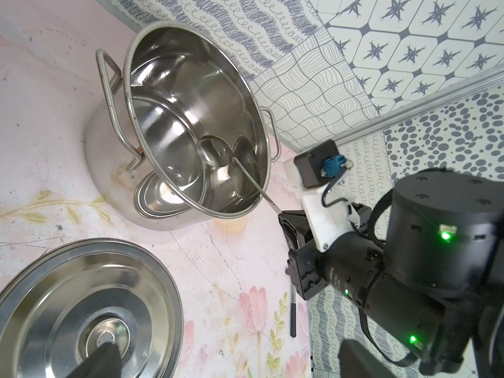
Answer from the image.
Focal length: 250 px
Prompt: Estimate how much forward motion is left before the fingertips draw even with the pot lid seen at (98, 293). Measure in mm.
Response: 201 mm.

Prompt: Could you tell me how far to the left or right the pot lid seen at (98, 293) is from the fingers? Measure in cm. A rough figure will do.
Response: Left 18 cm.

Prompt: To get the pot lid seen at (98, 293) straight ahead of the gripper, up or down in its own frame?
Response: Down.

